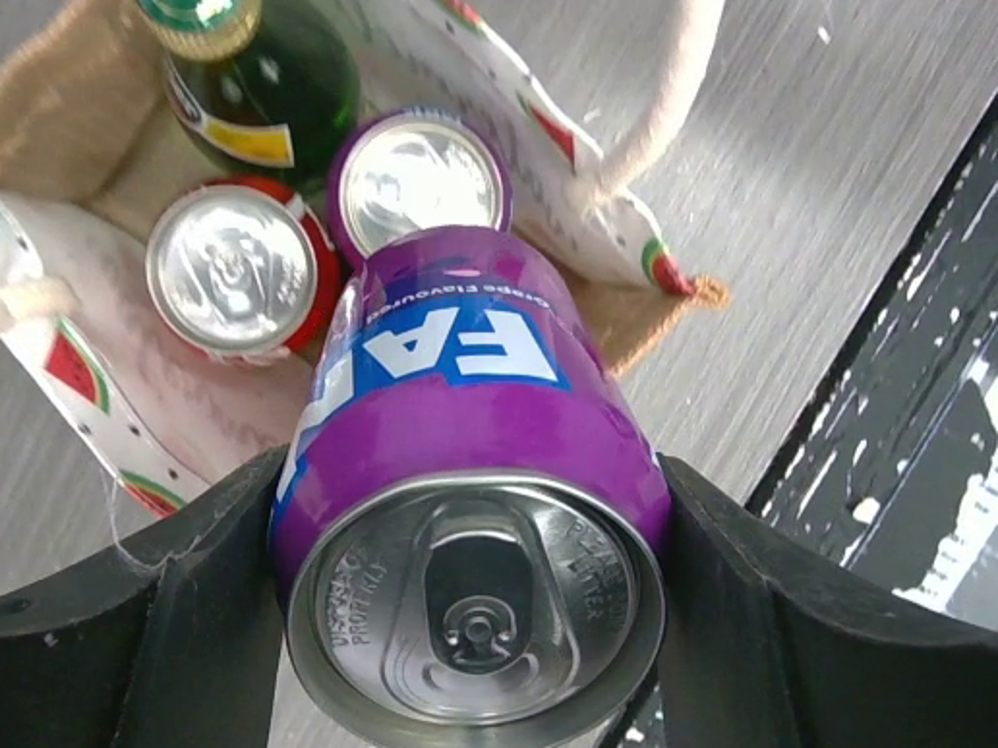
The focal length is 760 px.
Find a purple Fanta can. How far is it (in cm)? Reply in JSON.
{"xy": [469, 532], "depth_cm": 10.0}
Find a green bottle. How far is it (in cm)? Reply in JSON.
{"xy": [262, 80], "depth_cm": 22.6}
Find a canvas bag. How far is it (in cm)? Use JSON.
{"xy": [57, 174], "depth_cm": 27.0}
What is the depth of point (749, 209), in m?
0.38
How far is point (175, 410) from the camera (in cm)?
27.1
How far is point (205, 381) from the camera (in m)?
0.30
